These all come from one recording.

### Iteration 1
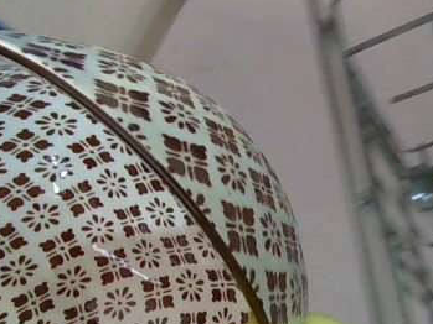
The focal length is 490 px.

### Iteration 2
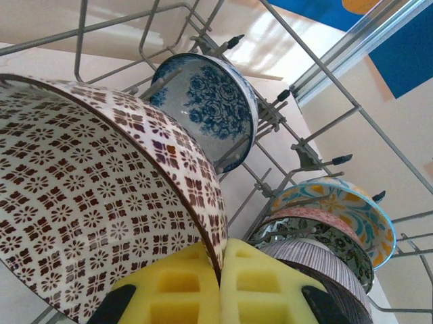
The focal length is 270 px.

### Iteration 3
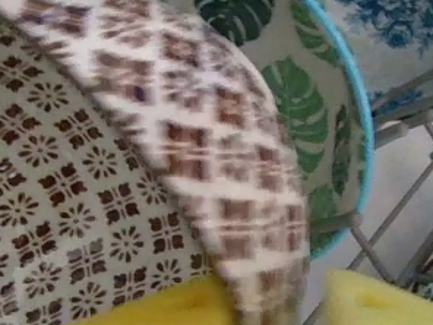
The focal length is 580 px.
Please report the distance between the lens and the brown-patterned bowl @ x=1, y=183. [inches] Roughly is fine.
The brown-patterned bowl @ x=1, y=183 sits about 6 inches away.

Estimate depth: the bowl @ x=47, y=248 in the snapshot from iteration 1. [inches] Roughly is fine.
The camera is 6 inches from the bowl @ x=47, y=248 in the snapshot from iteration 1.

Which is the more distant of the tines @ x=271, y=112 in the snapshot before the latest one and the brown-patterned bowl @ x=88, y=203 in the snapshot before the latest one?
The tines sit farther back.

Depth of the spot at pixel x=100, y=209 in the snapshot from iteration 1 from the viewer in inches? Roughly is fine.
I'd say 6 inches.

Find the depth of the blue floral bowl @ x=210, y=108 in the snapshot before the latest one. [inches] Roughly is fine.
Somewhere near 11 inches.

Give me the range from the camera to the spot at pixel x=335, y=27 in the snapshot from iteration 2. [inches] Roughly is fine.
I'd estimate 17 inches.

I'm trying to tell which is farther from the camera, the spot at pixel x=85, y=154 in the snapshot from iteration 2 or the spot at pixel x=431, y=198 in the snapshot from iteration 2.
The spot at pixel x=431, y=198 in the snapshot from iteration 2 is further away.

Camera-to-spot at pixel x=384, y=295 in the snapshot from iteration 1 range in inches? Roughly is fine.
I'd estimate 15 inches.

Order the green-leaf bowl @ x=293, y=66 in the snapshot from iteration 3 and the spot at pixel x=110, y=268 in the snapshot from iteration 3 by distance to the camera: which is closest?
The spot at pixel x=110, y=268 in the snapshot from iteration 3 is nearer.

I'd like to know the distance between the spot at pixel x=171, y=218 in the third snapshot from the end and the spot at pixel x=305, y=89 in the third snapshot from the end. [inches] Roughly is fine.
I'd say 16 inches.

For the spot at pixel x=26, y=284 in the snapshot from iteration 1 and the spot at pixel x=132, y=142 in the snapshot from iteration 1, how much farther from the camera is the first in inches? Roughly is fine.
The gap is 3 inches.

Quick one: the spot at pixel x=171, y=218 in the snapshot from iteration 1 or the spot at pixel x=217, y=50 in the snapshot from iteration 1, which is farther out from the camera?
That would be the spot at pixel x=217, y=50 in the snapshot from iteration 1.

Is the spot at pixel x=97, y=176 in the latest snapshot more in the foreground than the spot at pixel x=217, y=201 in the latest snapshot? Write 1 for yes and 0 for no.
0

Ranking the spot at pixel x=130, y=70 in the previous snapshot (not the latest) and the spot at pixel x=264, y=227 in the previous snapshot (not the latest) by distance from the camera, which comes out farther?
The more distant is the spot at pixel x=130, y=70 in the previous snapshot (not the latest).

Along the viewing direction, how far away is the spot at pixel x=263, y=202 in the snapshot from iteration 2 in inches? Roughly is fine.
Approximately 13 inches.

